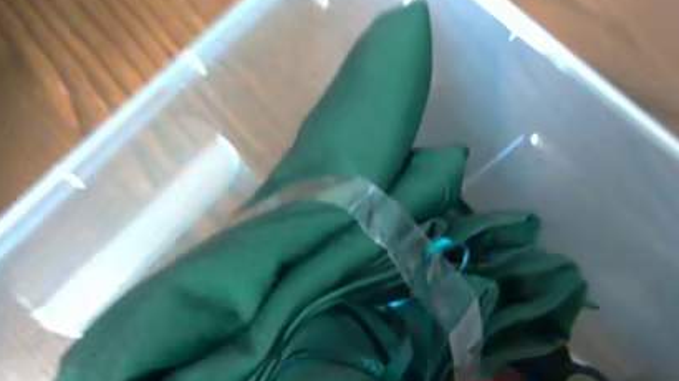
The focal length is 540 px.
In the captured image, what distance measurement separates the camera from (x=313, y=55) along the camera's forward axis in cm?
32.6

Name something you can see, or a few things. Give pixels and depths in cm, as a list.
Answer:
- green cloth (272, 317): 12.6 cm

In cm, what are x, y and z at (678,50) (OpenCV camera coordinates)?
(21.8, -9.0, 33.5)

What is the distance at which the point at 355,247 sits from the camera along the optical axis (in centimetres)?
13.6

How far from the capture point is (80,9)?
1.085ft

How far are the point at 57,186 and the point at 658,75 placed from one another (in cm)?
33.7

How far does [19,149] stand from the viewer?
30.5cm

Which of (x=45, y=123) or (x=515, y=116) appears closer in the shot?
(x=515, y=116)

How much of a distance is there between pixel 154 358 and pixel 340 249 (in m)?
0.049

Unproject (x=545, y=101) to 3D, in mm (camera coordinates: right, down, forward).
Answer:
(76, -32, 193)

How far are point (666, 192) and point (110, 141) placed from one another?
0.609 ft

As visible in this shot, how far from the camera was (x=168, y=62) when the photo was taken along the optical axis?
0.323 meters

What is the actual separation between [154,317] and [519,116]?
0.152 m

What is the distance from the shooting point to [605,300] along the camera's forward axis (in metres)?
0.255

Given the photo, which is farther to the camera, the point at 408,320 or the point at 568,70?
the point at 568,70

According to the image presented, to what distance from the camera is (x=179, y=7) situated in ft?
1.092

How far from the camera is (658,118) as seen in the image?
0.318 meters
